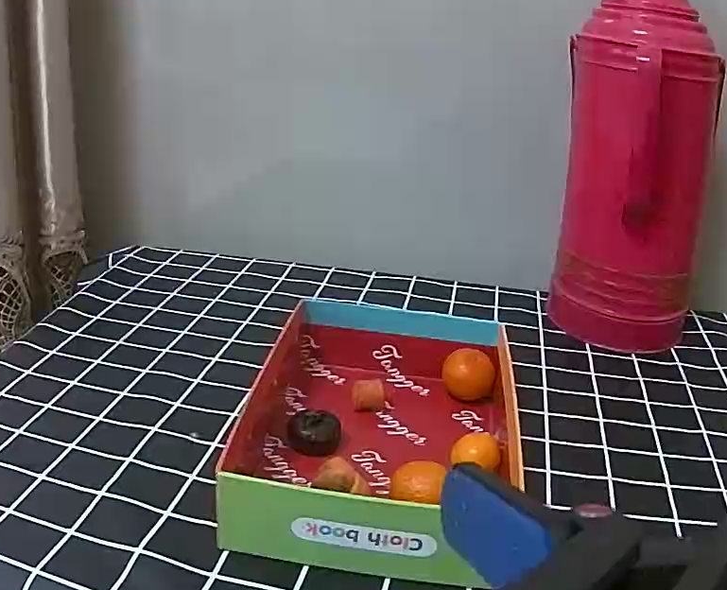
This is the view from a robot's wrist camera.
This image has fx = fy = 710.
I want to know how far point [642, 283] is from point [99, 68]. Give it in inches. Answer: 26 inches.
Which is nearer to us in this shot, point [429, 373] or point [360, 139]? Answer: Point [429, 373].
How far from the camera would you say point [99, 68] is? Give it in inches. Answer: 32 inches.
